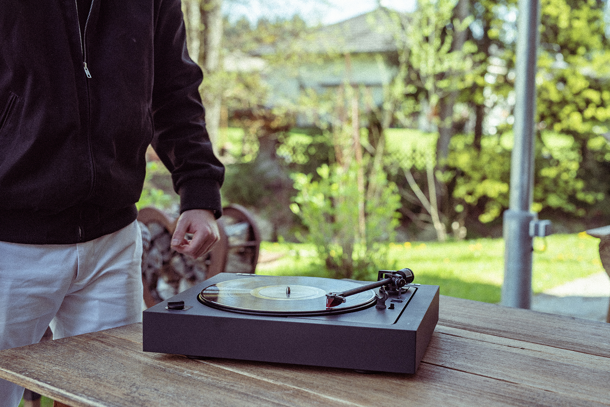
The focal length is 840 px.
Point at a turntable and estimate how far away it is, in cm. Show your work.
Pixel: (299, 319)
Opposite edges: (142, 319), (435, 319)
Size in the image = 435 − 142 = 293 px
Actual size ≈ 45.7 cm
Depth = focal length × actual size ÷ size in the image = 840 × 45.7 ÷ 293 = 131.0 cm
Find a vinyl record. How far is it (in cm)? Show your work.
Pixel: (284, 295)
Opposite edges: (198, 295), (375, 297)
Size in the image = √((375 − 198)² + (297 − 295)²) = 177 px
Actual size ≈ 29.1 cm
Depth = focal length × actual size ÷ size in the image = 840 × 29.1 ÷ 177 = 138.1 cm
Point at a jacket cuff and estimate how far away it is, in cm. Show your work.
Pixel: (200, 196)
Opposite edges: (179, 190), (221, 202)
Size in the image = √((221 − 179)² + (202 − 190)²) = 44 px
Actual size ≈ 8.8 cm
Depth = focal length × actual size ÷ size in the image = 840 × 8.8 ÷ 44 = 168.0 cm
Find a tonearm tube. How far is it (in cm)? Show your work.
Pixel: (382, 282)
Opposite edges: (326, 301), (412, 274)
Size in the image = √((412 − 326)² + (301 − 274)²) = 90 px
Actual size ≈ 15.0 cm
Depth = focal length × actual size ÷ size in the image = 840 × 15.0 ÷ 90 = 140.0 cm
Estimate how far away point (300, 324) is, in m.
1.276
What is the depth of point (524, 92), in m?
2.548
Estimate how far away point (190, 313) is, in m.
1.314
